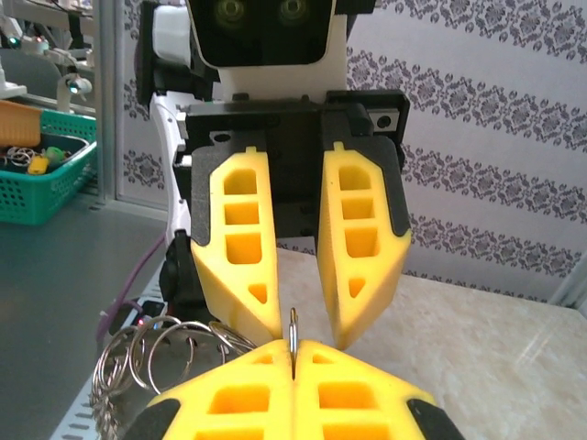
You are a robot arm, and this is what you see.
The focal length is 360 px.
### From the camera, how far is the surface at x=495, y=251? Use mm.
771 millimetres.

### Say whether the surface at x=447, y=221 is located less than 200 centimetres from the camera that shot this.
Yes.

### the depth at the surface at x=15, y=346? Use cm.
39.8 centimetres.

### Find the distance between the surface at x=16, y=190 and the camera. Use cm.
53.3 centimetres.

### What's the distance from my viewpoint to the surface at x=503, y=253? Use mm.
773 millimetres.

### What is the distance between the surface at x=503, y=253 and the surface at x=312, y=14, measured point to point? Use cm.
80.7 centimetres.

